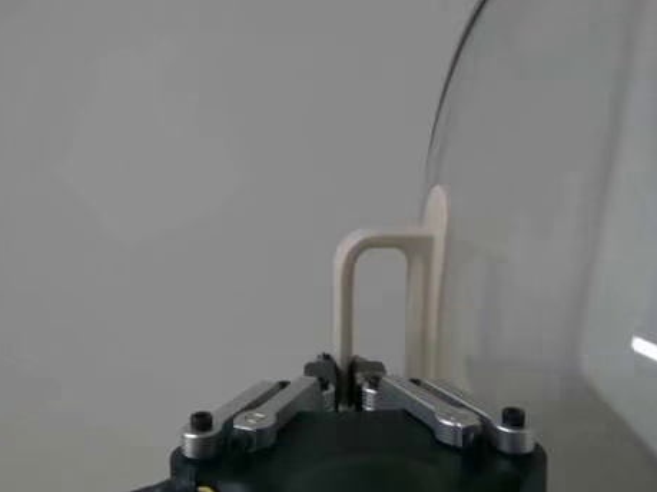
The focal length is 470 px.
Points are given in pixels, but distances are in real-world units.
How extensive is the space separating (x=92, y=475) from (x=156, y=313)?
0.264 m

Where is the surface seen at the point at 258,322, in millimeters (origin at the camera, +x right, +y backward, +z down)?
(-86, -572, 94)

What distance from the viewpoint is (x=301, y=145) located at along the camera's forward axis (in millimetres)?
524

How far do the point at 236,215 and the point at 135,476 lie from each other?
1.301ft

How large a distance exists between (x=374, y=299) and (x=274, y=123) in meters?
0.232

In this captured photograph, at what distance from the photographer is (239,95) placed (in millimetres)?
515

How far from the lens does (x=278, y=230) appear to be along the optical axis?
0.546 meters

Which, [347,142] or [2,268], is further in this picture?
[2,268]

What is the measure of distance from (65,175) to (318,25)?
0.334 m

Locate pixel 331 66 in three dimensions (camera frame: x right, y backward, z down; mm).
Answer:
(3, -504, -191)

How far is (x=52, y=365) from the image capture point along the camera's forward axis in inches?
23.45

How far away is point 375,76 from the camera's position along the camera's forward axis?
1.657 feet

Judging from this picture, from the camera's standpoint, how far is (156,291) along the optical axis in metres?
0.569

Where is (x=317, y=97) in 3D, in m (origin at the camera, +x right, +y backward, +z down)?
(-0.013, -0.512, -0.160)

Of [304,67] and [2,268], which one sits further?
[2,268]

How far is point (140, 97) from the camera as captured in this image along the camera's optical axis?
1.696 ft

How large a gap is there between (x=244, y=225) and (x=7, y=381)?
0.387 m

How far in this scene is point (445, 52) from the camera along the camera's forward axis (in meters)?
0.497

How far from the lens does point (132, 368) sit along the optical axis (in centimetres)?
59.3

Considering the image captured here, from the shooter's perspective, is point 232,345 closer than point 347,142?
No

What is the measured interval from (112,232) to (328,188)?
26.4cm
